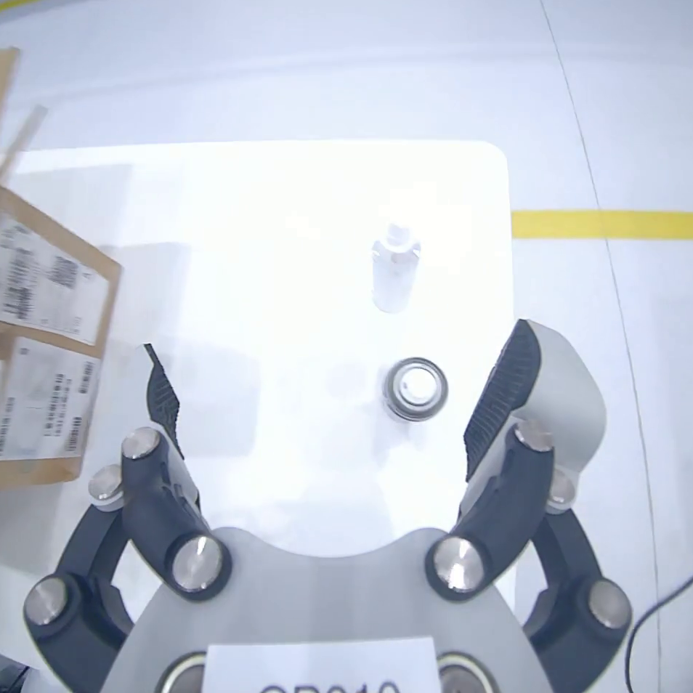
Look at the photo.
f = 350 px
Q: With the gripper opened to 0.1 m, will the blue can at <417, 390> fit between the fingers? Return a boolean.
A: true
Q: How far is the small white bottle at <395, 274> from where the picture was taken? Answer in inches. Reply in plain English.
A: Along the camera's viewing axis, the small white bottle at <395, 274> is 11.2 in out.
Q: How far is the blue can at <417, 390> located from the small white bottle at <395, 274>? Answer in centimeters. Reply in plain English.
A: The direct distance between the blue can at <417, 390> and the small white bottle at <395, 274> works out to 9.7 cm.
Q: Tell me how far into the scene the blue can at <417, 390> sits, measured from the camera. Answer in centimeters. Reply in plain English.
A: From where the picture was taken, the blue can at <417, 390> is about 22.8 cm away.
